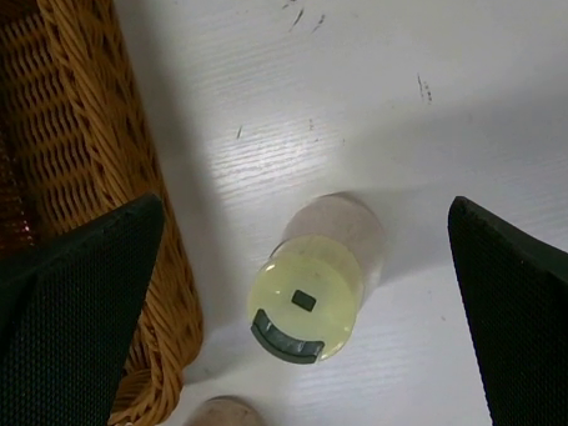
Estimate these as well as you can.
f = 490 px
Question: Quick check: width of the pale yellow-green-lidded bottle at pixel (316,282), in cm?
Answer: 4.1 cm

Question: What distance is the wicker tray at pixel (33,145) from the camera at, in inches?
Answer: 12.8 in

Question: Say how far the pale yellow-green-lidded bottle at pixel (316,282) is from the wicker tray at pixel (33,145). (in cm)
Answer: 23.7 cm

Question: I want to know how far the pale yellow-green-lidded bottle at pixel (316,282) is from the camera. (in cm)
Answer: 19.8 cm

